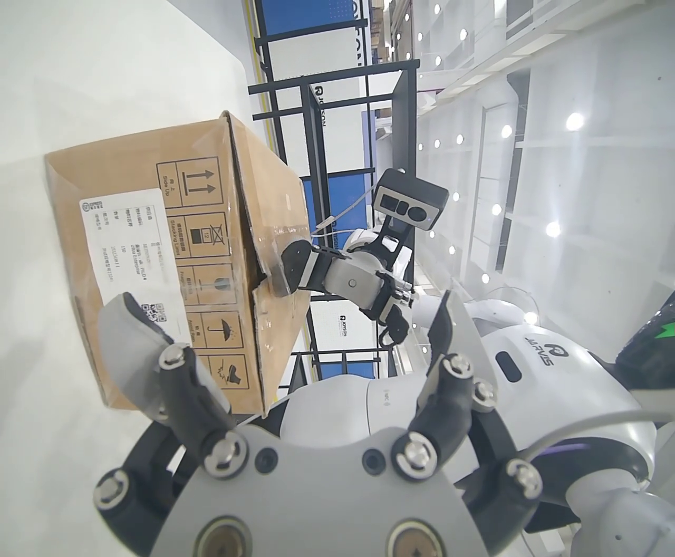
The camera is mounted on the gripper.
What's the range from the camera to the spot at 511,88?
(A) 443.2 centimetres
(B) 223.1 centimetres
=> (A) 443.2 centimetres
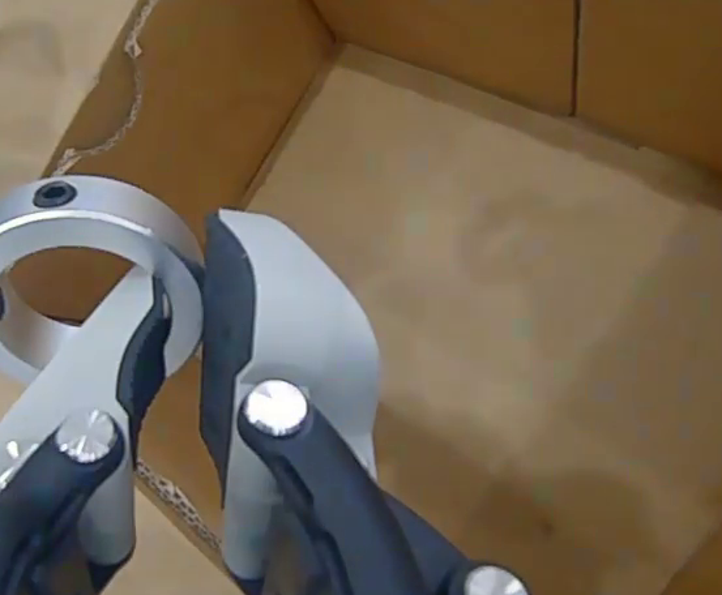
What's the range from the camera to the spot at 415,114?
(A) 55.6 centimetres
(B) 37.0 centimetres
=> (B) 37.0 centimetres
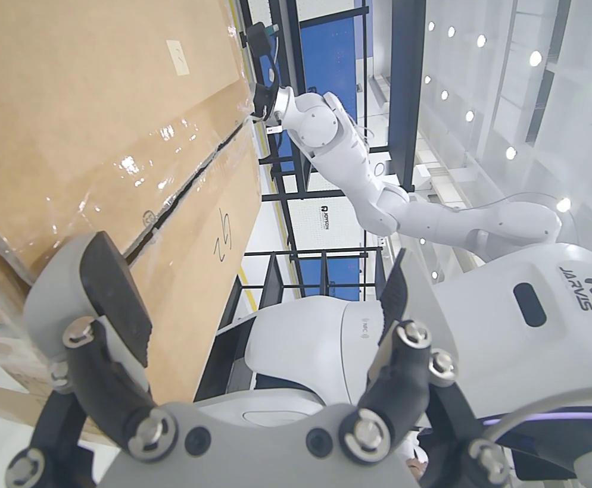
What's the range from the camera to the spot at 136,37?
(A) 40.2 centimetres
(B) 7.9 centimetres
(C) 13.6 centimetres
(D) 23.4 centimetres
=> (C) 13.6 centimetres
